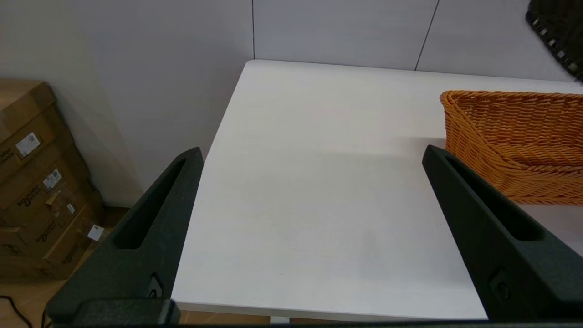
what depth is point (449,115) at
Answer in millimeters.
Around 424 mm.

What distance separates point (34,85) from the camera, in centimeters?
Around 80.3 cm.

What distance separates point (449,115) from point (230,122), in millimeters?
Around 345 mm.

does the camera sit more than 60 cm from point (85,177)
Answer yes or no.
Yes.

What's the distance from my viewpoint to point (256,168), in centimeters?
Around 42.1 cm.

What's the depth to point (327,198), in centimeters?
Around 38.9 cm.

